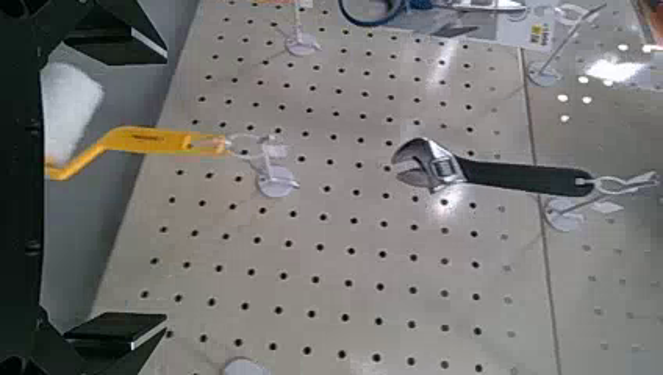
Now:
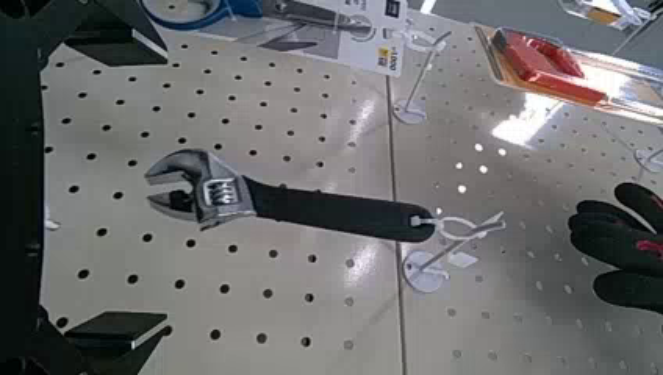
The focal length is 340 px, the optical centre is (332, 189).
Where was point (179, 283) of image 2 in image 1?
[383, 223]
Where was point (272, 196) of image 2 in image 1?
[476, 168]
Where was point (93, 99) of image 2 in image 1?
[295, 87]
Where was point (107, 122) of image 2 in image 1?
[308, 106]
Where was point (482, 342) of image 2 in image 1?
[613, 271]
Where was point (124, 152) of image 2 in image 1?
[326, 129]
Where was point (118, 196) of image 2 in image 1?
[330, 162]
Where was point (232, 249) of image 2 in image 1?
[414, 199]
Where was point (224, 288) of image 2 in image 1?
[414, 227]
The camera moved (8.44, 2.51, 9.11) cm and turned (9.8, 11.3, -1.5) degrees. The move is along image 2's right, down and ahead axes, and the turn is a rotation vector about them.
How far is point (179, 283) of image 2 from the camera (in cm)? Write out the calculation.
Same point in image 1: (383, 223)
Lens distortion: small
Corrected for the turn = (383, 223) rotated by (-9.8, -11.3, 1.5) degrees = (314, 283)
Disparity in x = 314 - 179 = 135 px
Pixels from centre = 314 - 332 = -18 px
Depth = (focal length × move right - pixels from centre × move ahead) / disparity = (340 × 8.44 - (-18) × 9.11) / 135 = (2869.6 - (-163.98)) / 135 = 3033.58 / 135 = 22.5 cm
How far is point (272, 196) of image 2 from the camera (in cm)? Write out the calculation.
Same point in image 1: (476, 168)
Lens distortion: small
Corrected for the turn = (476, 168) rotated by (-9.8, -11.3, 1.5) degrees = (402, 229)
Disparity in x = 402 - 272 = 130 px
Pixels from centre = 402 - 332 = 70 px
Depth = (focal length × move right - pixels from centre × move ahead) / disparity = (340 × 8.44 - 70 × 9.11) / 130 = (2869.6 - 637.7) / 130 = 2231.9 / 130 = 17.2 cm
